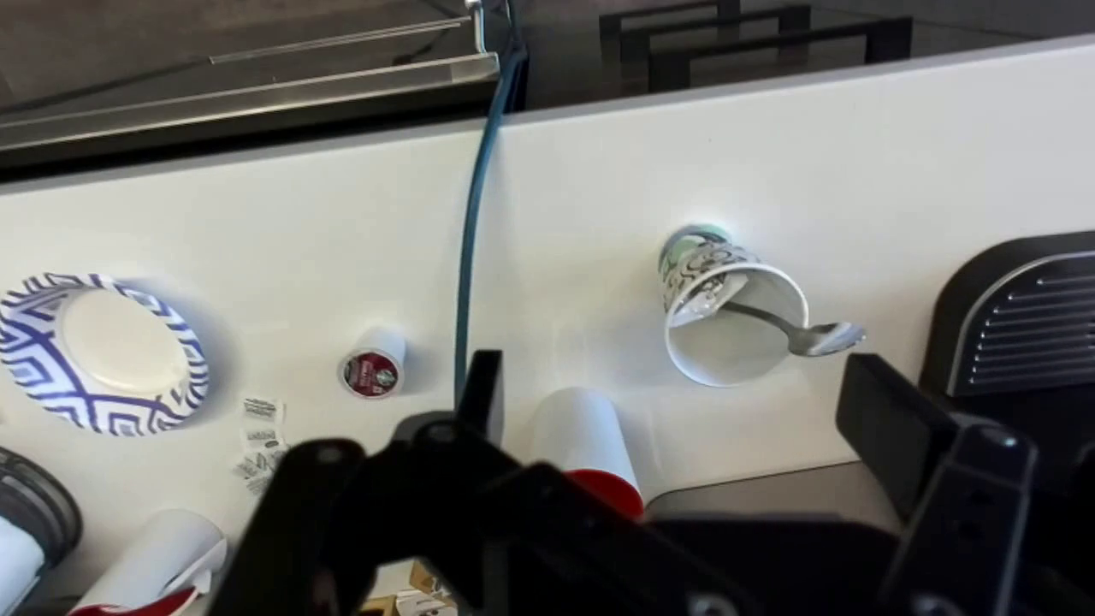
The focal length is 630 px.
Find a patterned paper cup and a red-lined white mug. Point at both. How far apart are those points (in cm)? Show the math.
Patterned paper cup: at (724, 353), depth ≈ 42.0 cm
Red-lined white mug: at (584, 433), depth ≈ 47.9 cm
Offset in the image plane ≈ 11.1 cm
Depth offset = 47.9 - 42.0 = 5.9 cm
Straight-line distance = √(offset in the image plane² + depth offset²) = √(11.1² + 5.9²) = 12.6 cm
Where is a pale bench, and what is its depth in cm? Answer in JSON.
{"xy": [908, 172], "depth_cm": 45.3}
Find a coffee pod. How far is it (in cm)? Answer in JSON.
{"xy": [375, 364], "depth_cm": 47.2}
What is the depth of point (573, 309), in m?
0.505
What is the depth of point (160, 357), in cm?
51.5
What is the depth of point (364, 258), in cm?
48.1
